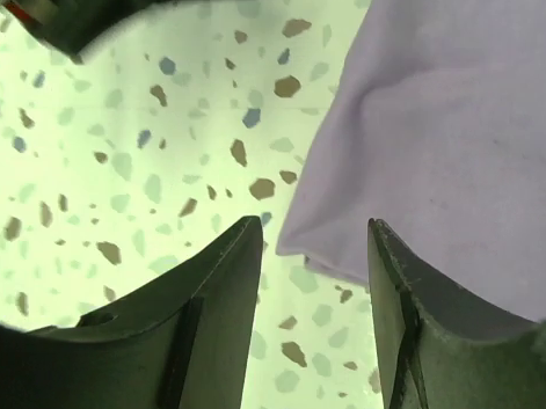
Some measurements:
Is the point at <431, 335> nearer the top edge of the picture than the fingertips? No.
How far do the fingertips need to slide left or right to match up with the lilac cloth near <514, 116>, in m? Right 0.111 meters.
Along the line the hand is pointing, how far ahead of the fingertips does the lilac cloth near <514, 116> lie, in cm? 10.9 centimeters.
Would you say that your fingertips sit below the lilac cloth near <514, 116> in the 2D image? Yes.
